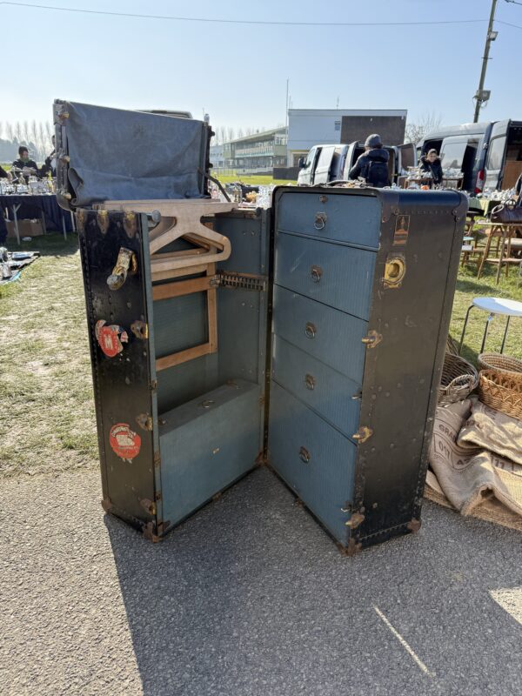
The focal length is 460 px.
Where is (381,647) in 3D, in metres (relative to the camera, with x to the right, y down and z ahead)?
(0.55, 1.36, 2.09)

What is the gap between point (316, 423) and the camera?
8.91 ft

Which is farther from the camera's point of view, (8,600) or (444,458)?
(444,458)

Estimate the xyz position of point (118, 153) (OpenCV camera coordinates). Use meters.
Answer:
(-0.80, -1.10, 2.60)

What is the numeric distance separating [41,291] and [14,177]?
8.18m

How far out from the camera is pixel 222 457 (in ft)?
9.77

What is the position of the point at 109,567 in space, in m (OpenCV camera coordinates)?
(-0.81, 1.18, 2.47)

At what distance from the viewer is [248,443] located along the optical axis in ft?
10.5

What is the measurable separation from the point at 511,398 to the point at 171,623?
3.10 m

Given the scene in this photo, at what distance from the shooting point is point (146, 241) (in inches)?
81.1

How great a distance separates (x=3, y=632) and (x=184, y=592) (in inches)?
32.4

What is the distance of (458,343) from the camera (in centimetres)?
550

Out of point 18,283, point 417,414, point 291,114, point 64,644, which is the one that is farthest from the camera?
point 291,114

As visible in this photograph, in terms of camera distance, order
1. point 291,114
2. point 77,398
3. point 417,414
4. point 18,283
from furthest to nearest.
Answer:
point 291,114 → point 18,283 → point 77,398 → point 417,414

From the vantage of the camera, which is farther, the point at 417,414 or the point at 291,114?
the point at 291,114

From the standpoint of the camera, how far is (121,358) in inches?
93.9

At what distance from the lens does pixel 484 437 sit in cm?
343

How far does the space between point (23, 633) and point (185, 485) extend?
3.33ft

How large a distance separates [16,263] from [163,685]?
897 cm

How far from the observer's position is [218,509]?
2943 millimetres

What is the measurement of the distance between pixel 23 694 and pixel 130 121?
279 cm

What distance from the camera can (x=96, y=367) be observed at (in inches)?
101
